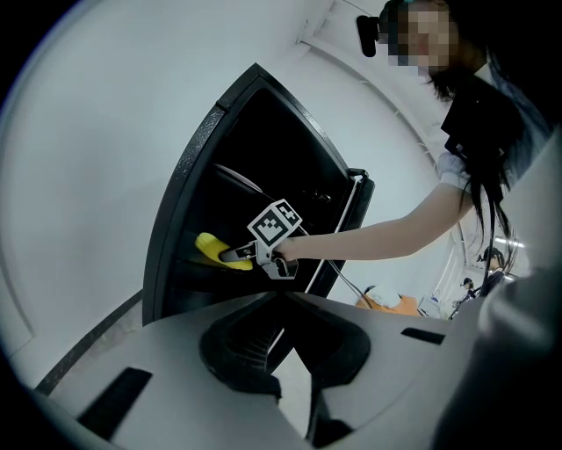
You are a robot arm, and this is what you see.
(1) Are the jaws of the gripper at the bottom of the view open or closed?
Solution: The jaws are open, with a gap between them.
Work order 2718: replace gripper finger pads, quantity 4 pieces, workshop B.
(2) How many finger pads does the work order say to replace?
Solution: The work order says to replace 4 pieces.
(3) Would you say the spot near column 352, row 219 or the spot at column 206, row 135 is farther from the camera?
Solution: spot near column 352, row 219
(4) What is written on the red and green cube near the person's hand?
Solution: The cube near the person's hand is black and white, not red and green, and it shows a square marker pattern.
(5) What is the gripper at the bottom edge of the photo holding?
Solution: Nothing
